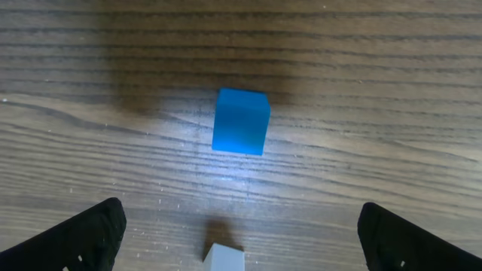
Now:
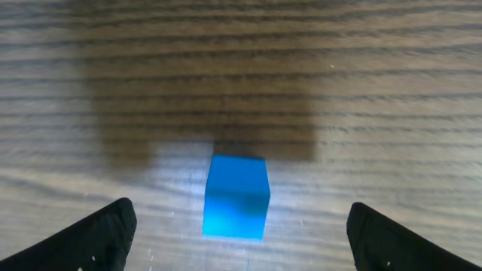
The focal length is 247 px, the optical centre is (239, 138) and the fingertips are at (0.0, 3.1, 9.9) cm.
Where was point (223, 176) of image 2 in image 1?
[231, 99]
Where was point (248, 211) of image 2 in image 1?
[251, 128]
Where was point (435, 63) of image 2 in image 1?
[410, 6]
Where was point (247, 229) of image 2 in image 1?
[250, 145]
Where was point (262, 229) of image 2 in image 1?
[261, 147]
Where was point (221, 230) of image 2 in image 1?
[229, 144]
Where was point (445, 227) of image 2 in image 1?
[419, 163]
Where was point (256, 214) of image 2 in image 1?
[257, 130]
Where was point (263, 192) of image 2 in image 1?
[265, 110]
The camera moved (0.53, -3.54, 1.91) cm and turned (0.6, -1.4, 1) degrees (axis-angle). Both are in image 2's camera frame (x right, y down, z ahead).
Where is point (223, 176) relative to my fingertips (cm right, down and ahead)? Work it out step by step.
Match in image 1: (231, 99)
Lens distortion: small
Without the rotation = (231, 99) rotated by (-0.6, 1.4, -1) degrees = (236, 102)
Shift in y = 102 - 176 = -74 px
Pixels from centre = 102 - 138 = -36 px
Depth = (focal length * move down - pixels from centre * move ahead) / shift = (247 * (-3.54) - (-36) * 1.91) / (-74) = (-874.38 - (-68.76)) / (-74) = -805.62 / (-74) = 10.9 cm
Right of the camera = (x - centre x) * depth / focal length = (223 - 239) * 10.9 / 247 = -0.7 cm
Down from the camera = (y - centre y) * depth / focal length = (176 - 138) * 10.9 / 247 = 1.7 cm
From the fingertips = (right, down, depth) - fingertips = (-0.7, 1.7, 10.9) - (0.0, 3.1, 9.9) = (-0.7, -1.4, 1.0) cm
Would closing now pinch that exact spot? maybe
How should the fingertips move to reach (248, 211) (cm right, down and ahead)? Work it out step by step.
Match in image 1: (251, 128)
Lens distortion: small
Without the rotation = (251, 128) rotated by (-0.6, 1.4, -1) degrees = (257, 130)
Shift in y = 130 - 211 = -81 px
Pixels from centre = 130 - 138 = -8 px
Depth = (focal length * move down - pixels from centre * move ahead) / shift = (247 * (-3.54) - (-8) * 1.91) / (-81) = (-874.38 - (-15.28)) / (-81) = -859.1 / (-81) = 10.6 cm
Right of the camera = (x - centre x) * depth / focal length = (248 - 239) * 10.6 / 247 = 0.4 cm
Down from the camera = (y - centre y) * depth / focal length = (211 - 138) * 10.6 / 247 = 3.1 cm
From the fingertips = (right, down, depth) - fingertips = (0.4, 3.1, 10.6) - (0.0, 3.1, 9.9) = (0.4, 0.0, 0.7) cm
Would closing now pinch that exact spot? maybe
